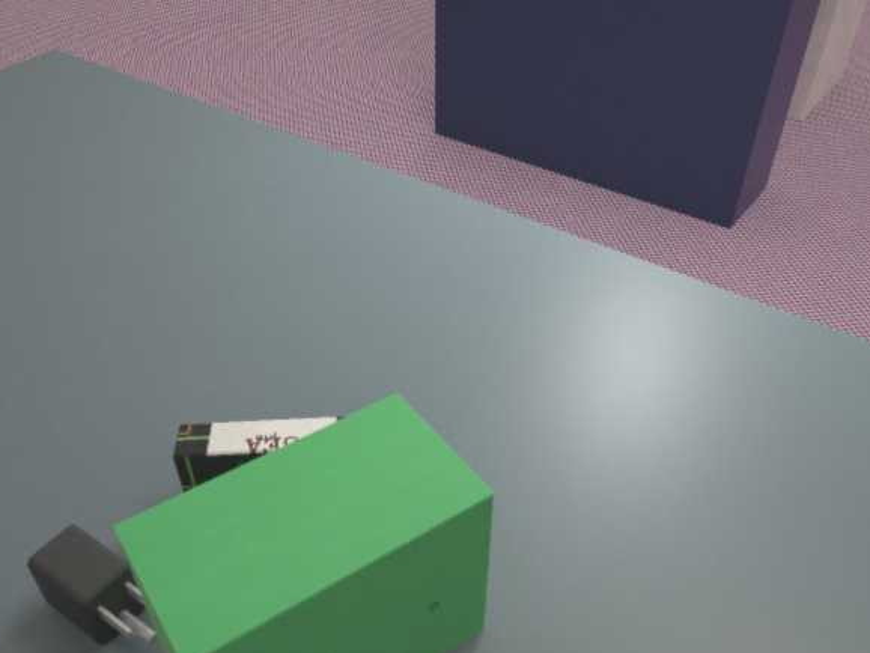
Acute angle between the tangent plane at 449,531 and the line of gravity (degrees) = 0
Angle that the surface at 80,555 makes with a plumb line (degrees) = 90
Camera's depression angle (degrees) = 39
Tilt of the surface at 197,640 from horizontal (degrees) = 0
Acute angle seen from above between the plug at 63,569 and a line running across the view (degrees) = 34
